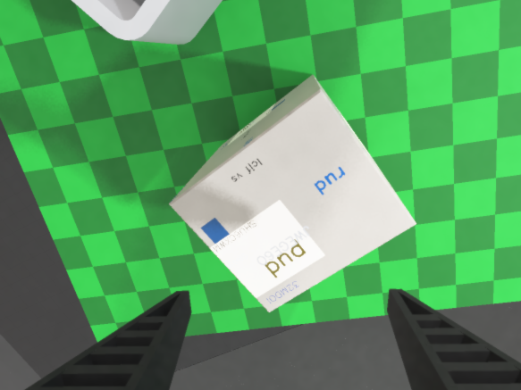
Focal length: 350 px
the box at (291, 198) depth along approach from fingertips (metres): 0.04
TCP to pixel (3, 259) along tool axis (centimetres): 15
